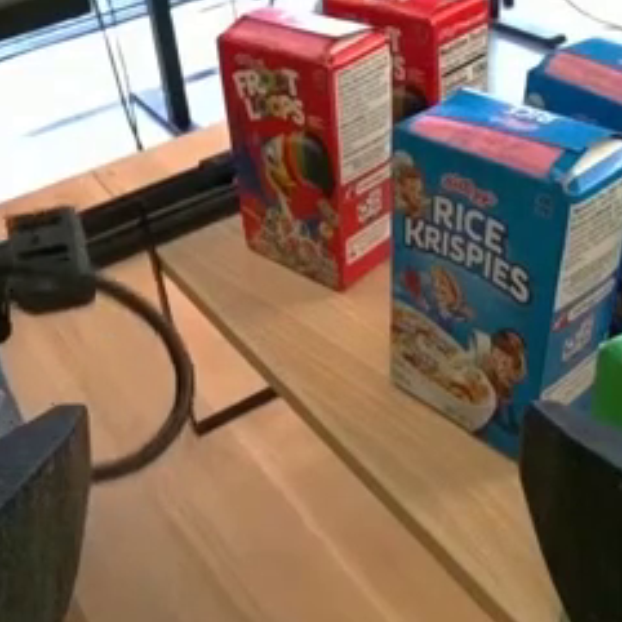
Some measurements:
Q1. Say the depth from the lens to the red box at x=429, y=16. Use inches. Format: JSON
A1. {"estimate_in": 15.2}

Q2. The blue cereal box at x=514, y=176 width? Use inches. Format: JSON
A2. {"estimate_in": 3.1}

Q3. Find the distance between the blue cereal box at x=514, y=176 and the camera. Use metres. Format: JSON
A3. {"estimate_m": 0.263}

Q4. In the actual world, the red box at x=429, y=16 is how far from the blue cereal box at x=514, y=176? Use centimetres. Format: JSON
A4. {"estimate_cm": 15.3}

